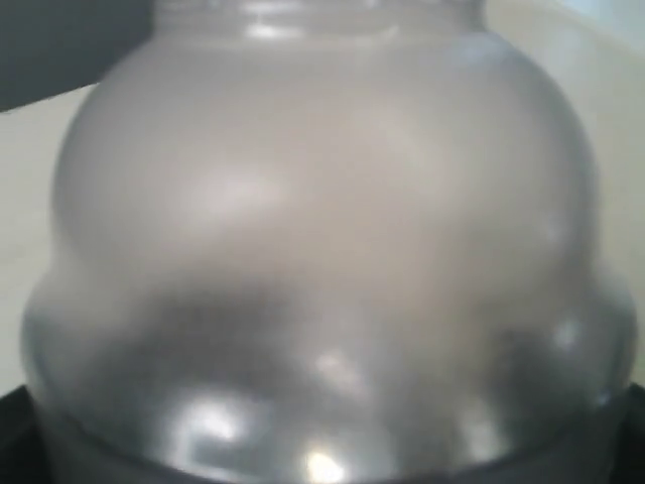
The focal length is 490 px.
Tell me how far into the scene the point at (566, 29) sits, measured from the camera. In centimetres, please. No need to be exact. 65 cm
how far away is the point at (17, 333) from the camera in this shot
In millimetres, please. 319 mm
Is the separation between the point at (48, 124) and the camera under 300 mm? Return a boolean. false
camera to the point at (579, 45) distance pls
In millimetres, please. 638 mm
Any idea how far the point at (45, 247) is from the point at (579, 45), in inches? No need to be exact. 25 in
